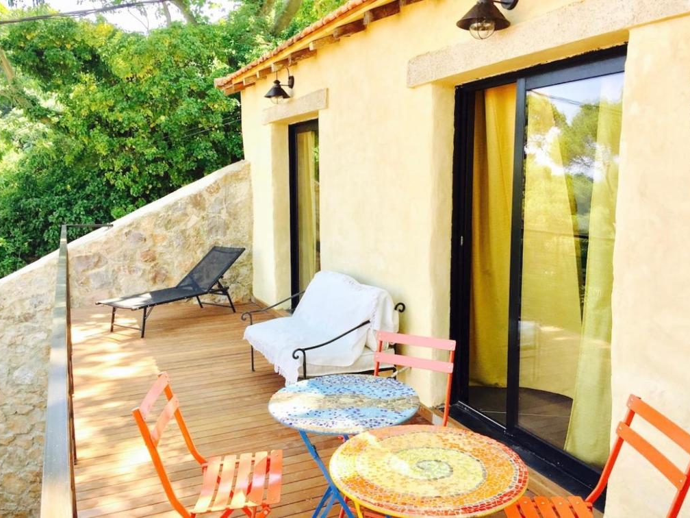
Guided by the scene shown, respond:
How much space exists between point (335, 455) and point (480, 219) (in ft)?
7.57

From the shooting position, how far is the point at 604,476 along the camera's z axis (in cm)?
231

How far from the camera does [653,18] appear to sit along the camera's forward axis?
2.38 metres

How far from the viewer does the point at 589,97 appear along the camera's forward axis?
3.05 meters

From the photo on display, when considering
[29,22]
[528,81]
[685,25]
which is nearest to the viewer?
[685,25]

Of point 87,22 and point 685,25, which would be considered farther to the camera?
point 87,22

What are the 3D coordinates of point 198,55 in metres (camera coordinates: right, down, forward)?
(-2.70, -3.73, 10.90)

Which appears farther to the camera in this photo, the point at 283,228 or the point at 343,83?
the point at 283,228

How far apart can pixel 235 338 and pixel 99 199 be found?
7326mm

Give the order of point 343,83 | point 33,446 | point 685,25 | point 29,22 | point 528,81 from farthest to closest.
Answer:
point 29,22, point 33,446, point 343,83, point 528,81, point 685,25

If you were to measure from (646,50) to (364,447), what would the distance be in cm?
197

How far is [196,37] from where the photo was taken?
35.6 ft

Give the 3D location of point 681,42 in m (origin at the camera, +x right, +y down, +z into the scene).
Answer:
(1.30, -0.84, 2.31)

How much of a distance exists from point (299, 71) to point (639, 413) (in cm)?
501

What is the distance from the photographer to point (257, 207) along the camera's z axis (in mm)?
7947

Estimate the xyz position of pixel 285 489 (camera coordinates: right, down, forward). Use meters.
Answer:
(-0.33, 1.28, 3.31)

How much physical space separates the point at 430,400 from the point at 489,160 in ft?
5.64

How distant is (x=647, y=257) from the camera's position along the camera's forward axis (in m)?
2.50

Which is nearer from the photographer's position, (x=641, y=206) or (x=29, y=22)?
(x=641, y=206)

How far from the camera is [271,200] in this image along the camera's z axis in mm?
7381

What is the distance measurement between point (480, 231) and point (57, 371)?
2.78m

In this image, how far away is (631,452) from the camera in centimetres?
258

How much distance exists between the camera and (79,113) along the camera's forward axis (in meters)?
11.0
